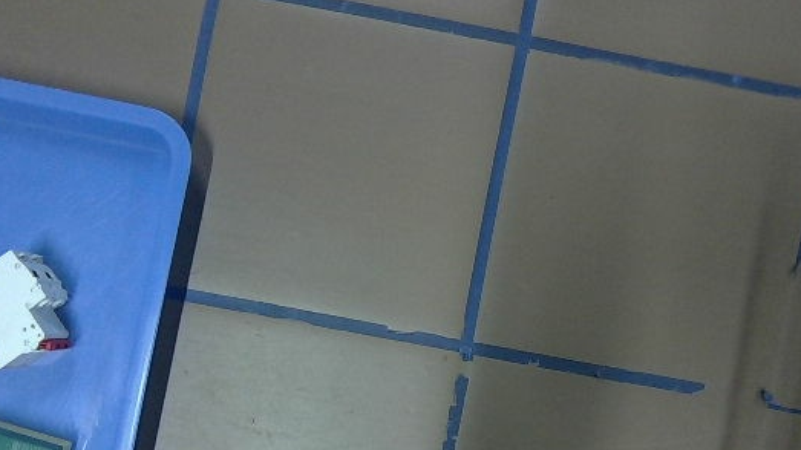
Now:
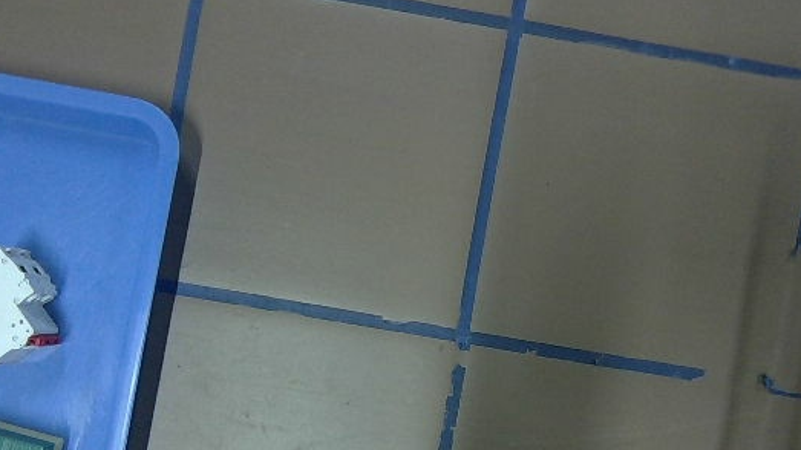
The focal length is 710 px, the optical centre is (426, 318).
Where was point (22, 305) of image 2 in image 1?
[33, 309]
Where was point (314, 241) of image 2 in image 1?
[322, 250]
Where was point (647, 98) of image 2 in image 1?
[651, 115]
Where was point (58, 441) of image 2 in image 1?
[66, 444]
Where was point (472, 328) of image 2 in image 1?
[476, 339]
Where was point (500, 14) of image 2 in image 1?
[508, 30]
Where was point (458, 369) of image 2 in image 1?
[461, 380]
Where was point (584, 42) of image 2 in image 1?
[590, 59]
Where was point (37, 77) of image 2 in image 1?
[52, 85]
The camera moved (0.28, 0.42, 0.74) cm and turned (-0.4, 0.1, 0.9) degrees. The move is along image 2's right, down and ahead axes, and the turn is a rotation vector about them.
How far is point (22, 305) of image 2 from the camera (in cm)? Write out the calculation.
Match in image 1: (33, 309)
Lens distortion: small
Corrected for the turn = (33, 309) rotated by (0.4, -0.1, -0.9) degrees = (31, 310)
Shift in x = 31 - 22 = 9 px, too small to triangulate
Estimated depth: about 50.1 cm
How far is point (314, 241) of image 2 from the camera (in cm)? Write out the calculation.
Match in image 1: (322, 250)
Lens distortion: small
Corrected for the turn = (322, 250) rotated by (0.4, -0.1, -0.9) degrees = (320, 247)
Shift in x = 320 - 314 = 6 px, too small to triangulate
Estimated depth: about 53.7 cm
